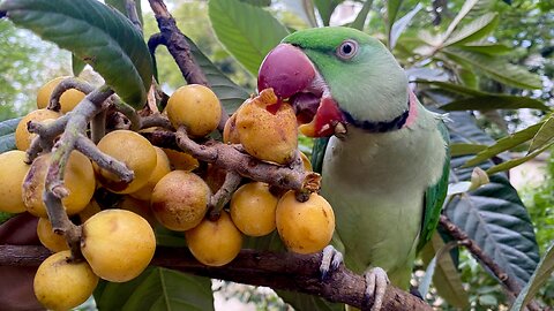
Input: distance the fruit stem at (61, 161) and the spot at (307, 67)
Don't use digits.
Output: Nine inches
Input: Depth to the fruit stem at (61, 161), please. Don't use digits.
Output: Seventeen inches
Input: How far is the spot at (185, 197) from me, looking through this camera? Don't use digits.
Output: Nineteen inches
